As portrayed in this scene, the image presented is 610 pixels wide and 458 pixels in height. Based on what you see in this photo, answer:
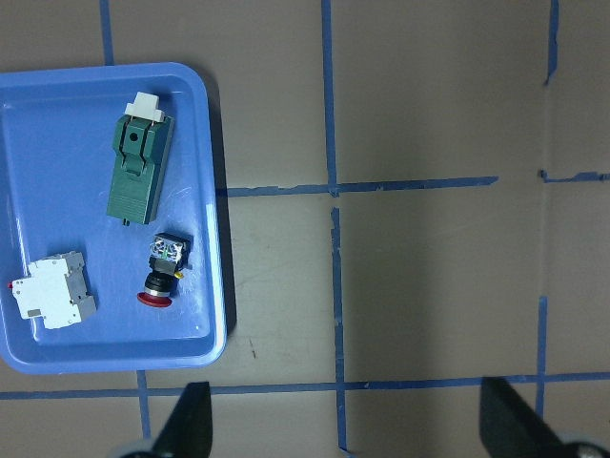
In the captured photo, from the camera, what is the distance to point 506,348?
52.6 cm

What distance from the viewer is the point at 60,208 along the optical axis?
0.51 m

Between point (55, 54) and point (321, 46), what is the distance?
0.29 metres

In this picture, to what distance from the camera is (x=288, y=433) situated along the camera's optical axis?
54.3 centimetres

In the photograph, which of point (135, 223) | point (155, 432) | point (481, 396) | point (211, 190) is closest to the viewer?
point (481, 396)

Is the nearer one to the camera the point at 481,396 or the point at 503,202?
the point at 481,396

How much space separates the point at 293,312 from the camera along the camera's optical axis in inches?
20.54

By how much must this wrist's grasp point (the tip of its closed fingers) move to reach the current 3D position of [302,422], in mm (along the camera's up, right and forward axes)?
(-177, -19, 380)

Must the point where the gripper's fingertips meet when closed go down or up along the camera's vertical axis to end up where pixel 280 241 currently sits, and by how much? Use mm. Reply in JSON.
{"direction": "up", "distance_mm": 45}

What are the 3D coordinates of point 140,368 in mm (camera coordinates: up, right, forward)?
(-159, -192, 508)

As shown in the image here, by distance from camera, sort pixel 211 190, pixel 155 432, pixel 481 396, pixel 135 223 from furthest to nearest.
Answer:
pixel 155 432 > pixel 135 223 > pixel 211 190 > pixel 481 396

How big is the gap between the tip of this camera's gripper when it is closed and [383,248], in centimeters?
36.0

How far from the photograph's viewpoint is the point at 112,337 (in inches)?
20.74

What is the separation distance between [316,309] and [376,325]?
74 millimetres

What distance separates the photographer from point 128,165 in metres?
0.47

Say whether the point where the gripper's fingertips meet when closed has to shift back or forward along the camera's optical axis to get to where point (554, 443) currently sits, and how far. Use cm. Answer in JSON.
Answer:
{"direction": "back", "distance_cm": 5.0}

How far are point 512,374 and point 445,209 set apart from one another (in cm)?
21.7

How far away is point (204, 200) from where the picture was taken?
0.48 metres

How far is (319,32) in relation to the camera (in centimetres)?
47.8

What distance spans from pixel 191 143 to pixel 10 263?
25.0 centimetres

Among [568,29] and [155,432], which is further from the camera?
[155,432]

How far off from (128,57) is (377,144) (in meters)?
0.29

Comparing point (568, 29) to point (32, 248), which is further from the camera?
point (32, 248)

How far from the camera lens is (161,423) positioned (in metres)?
0.54

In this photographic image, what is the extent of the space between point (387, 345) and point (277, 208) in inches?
8.21

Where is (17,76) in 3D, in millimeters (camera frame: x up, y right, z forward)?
(161, -303, 460)

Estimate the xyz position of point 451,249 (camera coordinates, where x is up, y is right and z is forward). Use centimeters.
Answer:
(-2.2, 16.6, 51.0)
